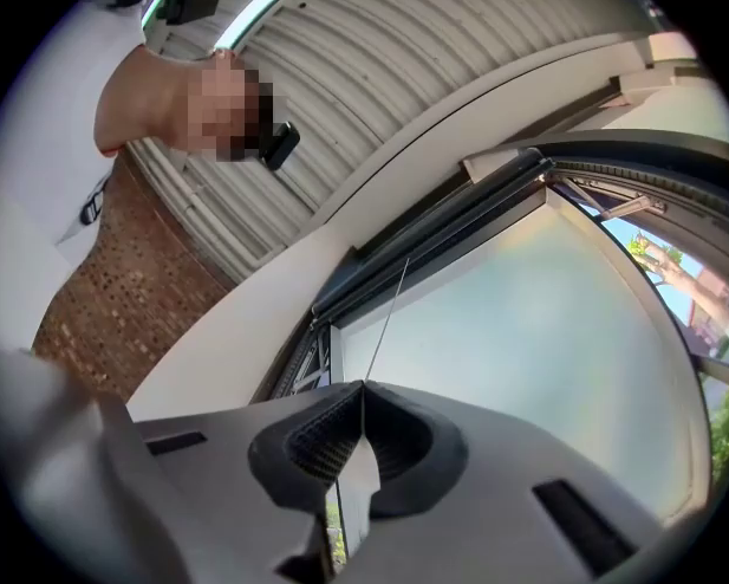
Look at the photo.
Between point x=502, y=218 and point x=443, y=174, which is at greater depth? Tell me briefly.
Point x=443, y=174, by depth.
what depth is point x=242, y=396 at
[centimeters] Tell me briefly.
Around 37.4 centimetres.
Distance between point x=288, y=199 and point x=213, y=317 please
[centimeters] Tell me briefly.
Approximately 138.7 centimetres.
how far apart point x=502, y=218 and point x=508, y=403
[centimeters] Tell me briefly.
Just about 40.6 centimetres.
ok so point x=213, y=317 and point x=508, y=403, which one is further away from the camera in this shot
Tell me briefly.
Point x=213, y=317 is further away.
